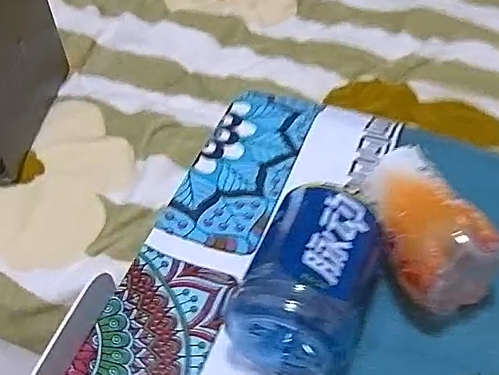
For the blue label seen at x=323, y=233, the width is 5.8 centimeters.
The distance between the lens and the blue label seen at x=323, y=233 is 29.3 centimeters.
